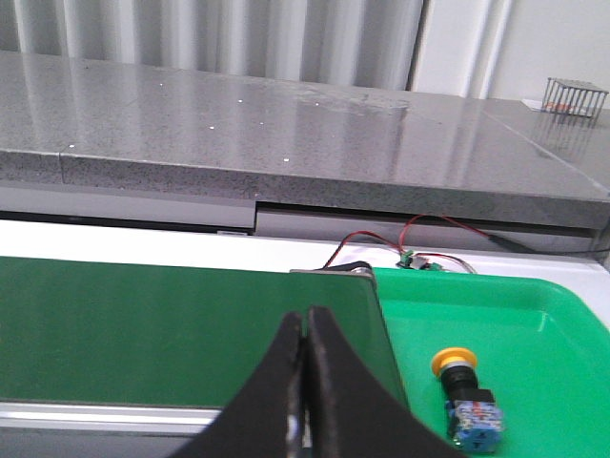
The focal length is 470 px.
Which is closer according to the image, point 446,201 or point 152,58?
point 446,201

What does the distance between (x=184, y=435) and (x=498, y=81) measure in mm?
1065

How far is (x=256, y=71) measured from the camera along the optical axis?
1.078 m

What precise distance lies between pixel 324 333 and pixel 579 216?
0.607 meters

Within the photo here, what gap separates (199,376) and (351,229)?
34.7cm

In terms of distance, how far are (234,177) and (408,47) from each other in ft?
2.226

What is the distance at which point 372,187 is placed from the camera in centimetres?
57.0

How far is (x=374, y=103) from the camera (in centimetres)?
95.8

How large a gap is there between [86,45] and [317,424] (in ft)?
3.783

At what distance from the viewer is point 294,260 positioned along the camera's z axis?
568 mm

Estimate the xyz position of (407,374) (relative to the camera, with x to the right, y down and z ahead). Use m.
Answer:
(0.092, 0.137, 0.412)

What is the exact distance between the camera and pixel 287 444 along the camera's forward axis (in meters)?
0.063

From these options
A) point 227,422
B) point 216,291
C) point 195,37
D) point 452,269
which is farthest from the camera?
point 195,37

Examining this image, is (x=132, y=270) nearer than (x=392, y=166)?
Yes

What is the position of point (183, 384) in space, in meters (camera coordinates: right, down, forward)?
(-0.075, 0.105, 0.298)

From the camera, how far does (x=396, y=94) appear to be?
1.051 meters

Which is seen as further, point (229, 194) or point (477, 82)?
point (477, 82)

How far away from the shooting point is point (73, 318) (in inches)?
13.41

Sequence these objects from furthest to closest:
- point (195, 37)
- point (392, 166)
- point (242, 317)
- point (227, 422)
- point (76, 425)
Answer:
1. point (195, 37)
2. point (392, 166)
3. point (242, 317)
4. point (76, 425)
5. point (227, 422)

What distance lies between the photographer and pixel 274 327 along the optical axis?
0.353 m

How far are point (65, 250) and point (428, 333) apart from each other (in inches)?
16.16

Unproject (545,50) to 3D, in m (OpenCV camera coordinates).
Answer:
(0.551, -0.379, 1.070)

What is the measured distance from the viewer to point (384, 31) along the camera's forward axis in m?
1.049
